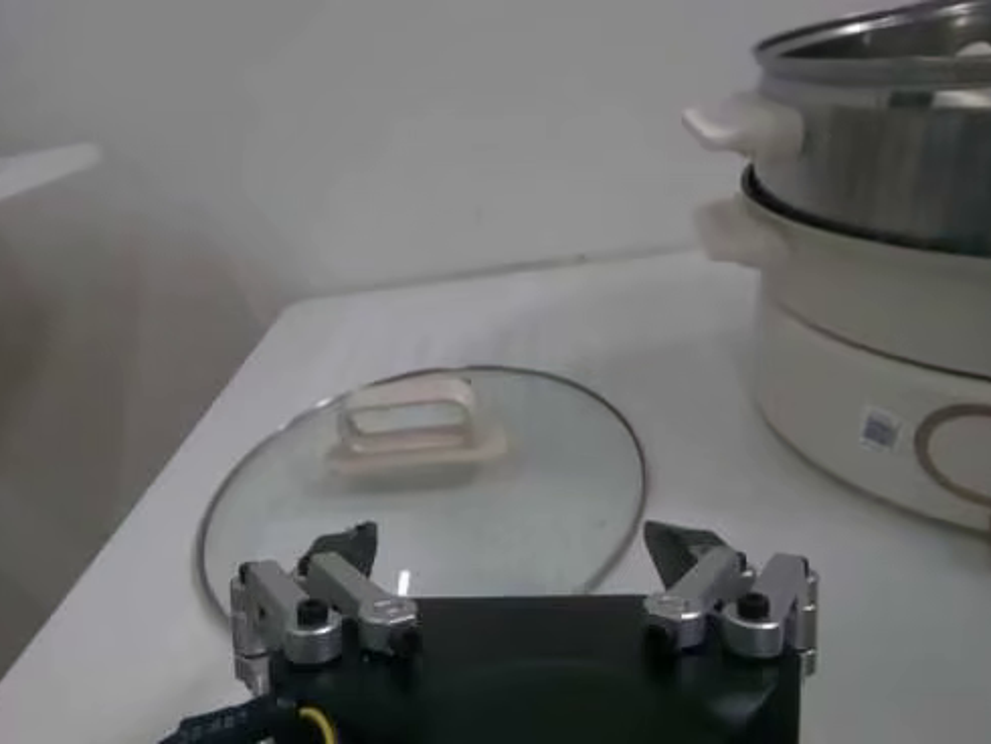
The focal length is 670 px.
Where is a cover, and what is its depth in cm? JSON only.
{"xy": [431, 486], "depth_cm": 42.8}
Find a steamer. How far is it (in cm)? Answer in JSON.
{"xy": [935, 263], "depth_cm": 27.0}
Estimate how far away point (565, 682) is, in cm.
13.6
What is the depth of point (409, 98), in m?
0.658
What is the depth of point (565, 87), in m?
0.644
